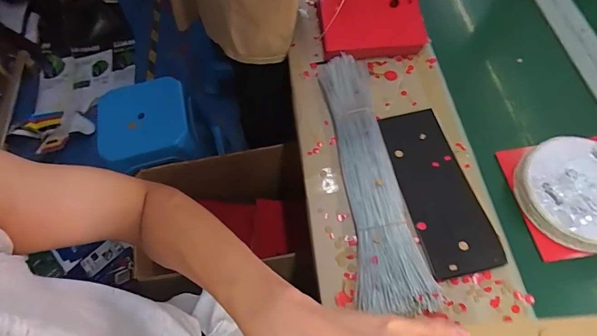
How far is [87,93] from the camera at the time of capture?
200.4 cm

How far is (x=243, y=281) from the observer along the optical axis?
0.254m

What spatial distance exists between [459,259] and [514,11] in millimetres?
741

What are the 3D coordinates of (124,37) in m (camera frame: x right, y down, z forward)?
(-1.036, -0.777, 2.117)

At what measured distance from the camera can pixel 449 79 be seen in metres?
1.230

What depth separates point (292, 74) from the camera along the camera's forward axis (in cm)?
81.0

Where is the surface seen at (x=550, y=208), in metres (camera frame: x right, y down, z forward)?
(0.443, 0.071, 0.625)

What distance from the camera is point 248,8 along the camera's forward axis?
69.2cm

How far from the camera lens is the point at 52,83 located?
6.634 feet

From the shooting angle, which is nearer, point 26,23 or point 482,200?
point 482,200

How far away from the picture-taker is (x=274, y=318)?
232 mm

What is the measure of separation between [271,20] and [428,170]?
1.405 ft

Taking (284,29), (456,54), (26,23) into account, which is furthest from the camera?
(26,23)

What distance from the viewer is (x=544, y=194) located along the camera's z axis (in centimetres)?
62.3

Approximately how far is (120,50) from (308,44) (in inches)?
69.00

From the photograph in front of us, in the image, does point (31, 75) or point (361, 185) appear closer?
point (361, 185)

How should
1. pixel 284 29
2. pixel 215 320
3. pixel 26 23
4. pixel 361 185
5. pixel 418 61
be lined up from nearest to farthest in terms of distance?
pixel 215 320 → pixel 361 185 → pixel 284 29 → pixel 418 61 → pixel 26 23

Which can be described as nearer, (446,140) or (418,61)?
(446,140)

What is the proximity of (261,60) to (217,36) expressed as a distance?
114 mm

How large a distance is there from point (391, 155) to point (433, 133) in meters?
0.100

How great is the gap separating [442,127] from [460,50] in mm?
592

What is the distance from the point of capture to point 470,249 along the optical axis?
61.5cm

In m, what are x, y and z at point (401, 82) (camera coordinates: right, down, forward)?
(0.225, -0.188, 0.779)
